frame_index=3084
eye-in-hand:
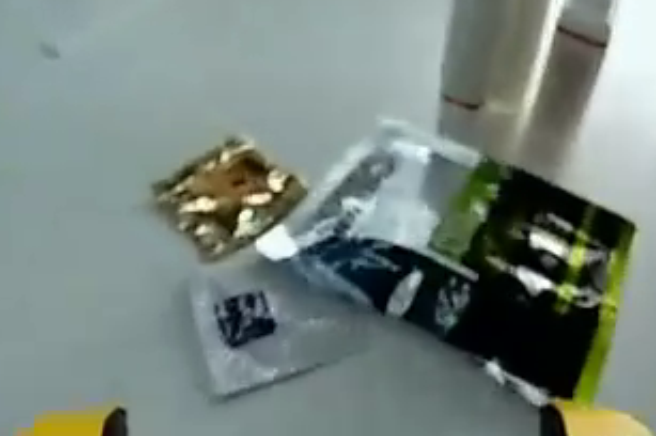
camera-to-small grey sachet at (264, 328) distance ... 181 millimeters
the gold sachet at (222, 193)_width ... 62 millimeters
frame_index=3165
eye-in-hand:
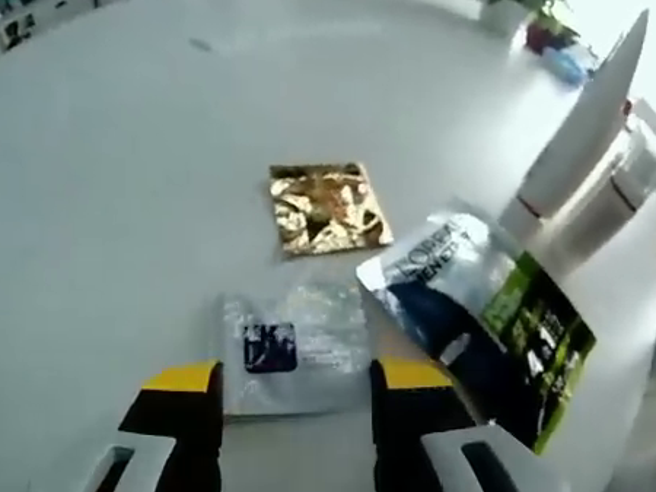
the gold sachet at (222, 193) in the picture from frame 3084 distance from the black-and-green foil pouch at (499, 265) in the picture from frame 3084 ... 138 millimeters
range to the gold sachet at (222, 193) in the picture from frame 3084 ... 229 millimeters
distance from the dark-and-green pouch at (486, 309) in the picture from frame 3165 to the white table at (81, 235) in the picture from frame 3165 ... 243 millimeters
